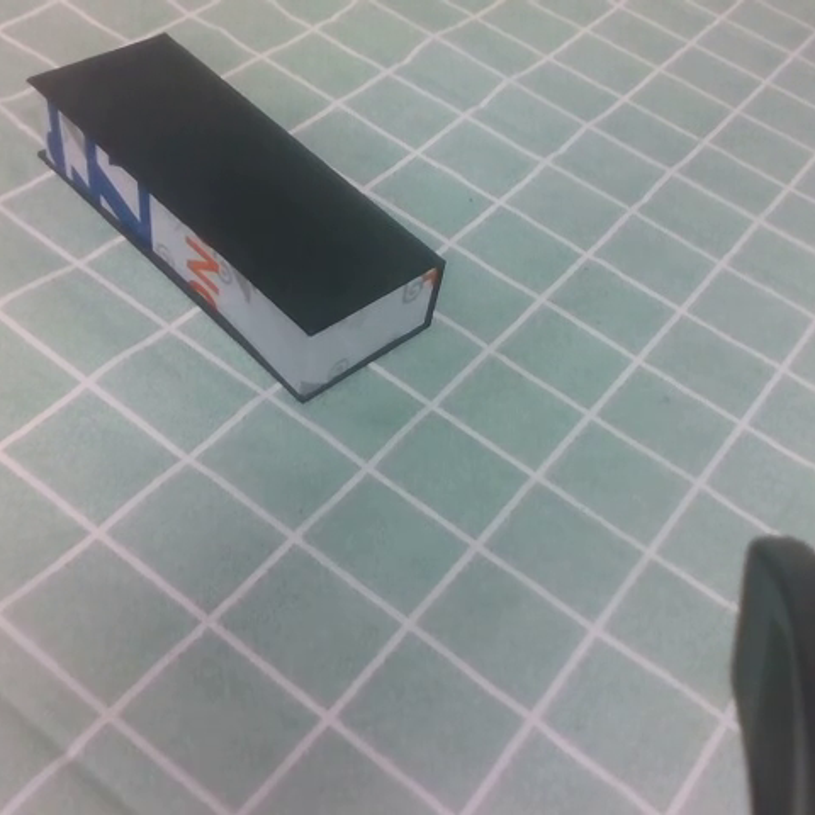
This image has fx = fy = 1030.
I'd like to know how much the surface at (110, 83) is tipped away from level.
About 2 degrees.
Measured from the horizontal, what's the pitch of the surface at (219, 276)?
About 89 degrees.
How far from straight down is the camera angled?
About 40 degrees.
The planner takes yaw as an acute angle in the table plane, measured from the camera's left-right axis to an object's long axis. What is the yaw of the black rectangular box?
About 45 degrees.
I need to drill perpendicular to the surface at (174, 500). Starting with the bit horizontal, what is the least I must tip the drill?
About 90 degrees.
